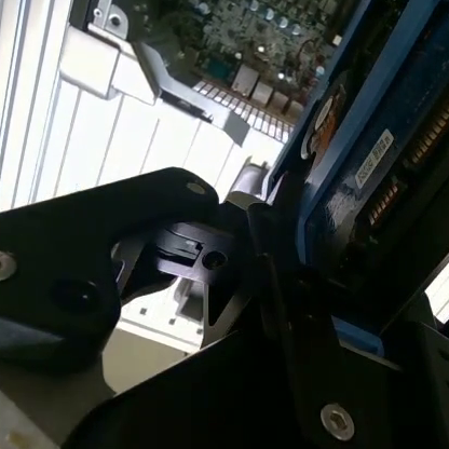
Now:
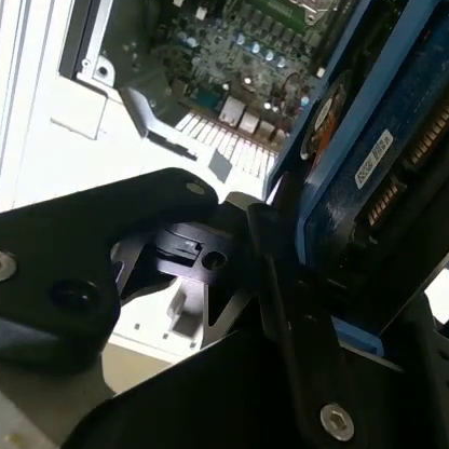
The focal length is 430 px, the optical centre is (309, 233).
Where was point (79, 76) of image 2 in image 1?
[90, 26]
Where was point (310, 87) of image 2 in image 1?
[325, 57]
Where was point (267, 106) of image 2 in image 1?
[280, 76]
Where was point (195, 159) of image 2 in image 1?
[211, 121]
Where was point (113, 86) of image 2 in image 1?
[126, 39]
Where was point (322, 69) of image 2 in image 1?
[338, 37]
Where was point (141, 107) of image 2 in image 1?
[155, 64]
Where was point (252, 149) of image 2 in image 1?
[266, 118]
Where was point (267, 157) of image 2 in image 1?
[281, 129]
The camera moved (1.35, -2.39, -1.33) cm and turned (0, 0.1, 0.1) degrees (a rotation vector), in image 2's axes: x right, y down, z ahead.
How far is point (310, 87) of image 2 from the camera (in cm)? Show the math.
In image 1: (325, 57)
Lens distortion: small
With the camera's turn undone = (325, 57) rotated by (0, -0.1, -0.1) degrees = (324, 57)
Parallax in y = 57 - 87 = -30 px
Pixels from centre = 57 - 233 = -176 px
Depth = (focal length * move down - pixels from centre * move ahead) / parallax = (430 * (-2.39) - (-176) * (-1.33)) / (-30) = (-1027.7 - 234.08) / (-30) = -1261.78 / (-30) = 42.1 cm
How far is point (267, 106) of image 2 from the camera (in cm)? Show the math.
In image 1: (280, 76)
Lens distortion: small
With the camera's turn undone = (280, 76) rotated by (0, -0.1, -0.1) degrees = (279, 76)
Parallax in y = 76 - 106 = -30 px
Pixels from centre = 76 - 233 = -157 px
Depth = (focal length * move down - pixels from centre * move ahead) / parallax = (430 * (-2.39) - (-157) * (-1.33)) / (-30) = (-1027.7 - 208.81) / (-30) = -1236.51 / (-30) = 41.2 cm
